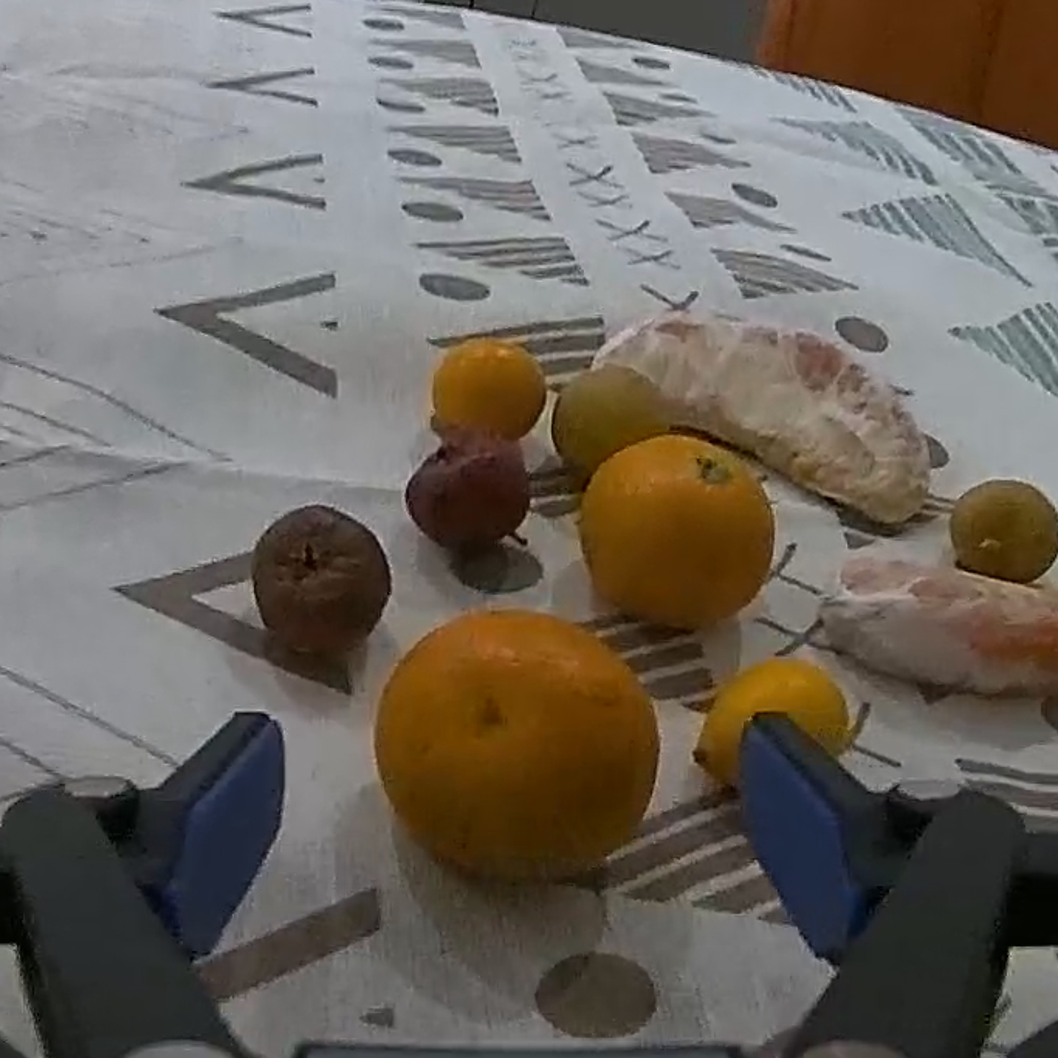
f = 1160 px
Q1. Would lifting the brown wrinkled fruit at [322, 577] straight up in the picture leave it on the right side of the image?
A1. No.

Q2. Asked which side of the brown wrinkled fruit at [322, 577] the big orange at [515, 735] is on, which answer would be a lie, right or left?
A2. Left.

